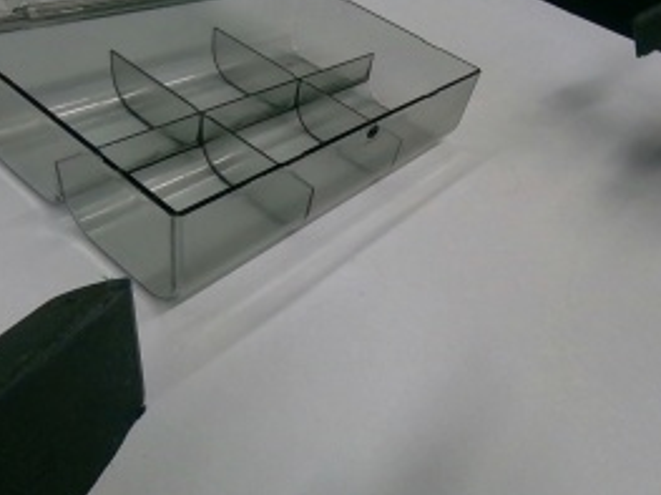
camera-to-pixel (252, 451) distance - 16 cm
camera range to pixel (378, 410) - 17 cm
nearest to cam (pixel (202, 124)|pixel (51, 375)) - pixel (51, 375)
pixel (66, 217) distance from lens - 21 cm
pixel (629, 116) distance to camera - 37 cm
